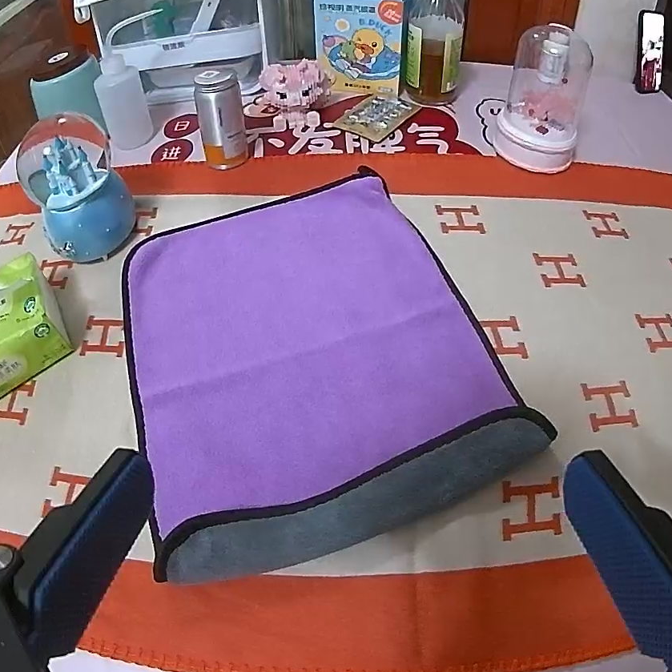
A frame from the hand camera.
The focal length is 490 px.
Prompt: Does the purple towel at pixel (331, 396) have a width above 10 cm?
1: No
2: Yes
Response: 2

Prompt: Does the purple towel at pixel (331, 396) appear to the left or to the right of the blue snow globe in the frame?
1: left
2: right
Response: 2

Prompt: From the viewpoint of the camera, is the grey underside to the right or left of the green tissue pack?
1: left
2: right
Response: 2

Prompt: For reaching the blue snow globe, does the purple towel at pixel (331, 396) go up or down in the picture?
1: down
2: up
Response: 2

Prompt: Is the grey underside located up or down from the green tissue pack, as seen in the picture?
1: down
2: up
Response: 1

